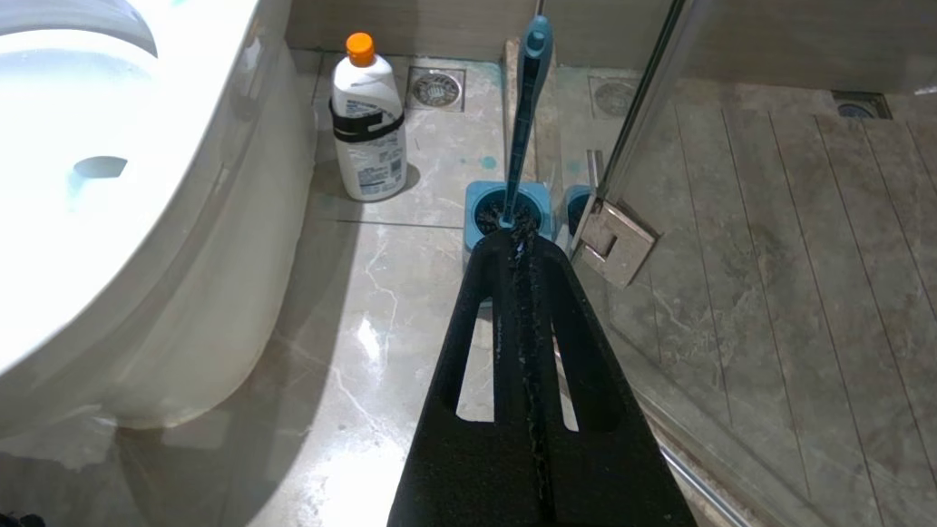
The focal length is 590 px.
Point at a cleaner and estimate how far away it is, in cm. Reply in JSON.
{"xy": [368, 118], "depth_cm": 70.3}
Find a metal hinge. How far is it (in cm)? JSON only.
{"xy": [617, 239], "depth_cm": 49.1}
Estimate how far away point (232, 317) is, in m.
0.67
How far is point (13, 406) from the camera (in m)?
0.37
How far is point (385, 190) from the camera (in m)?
0.83
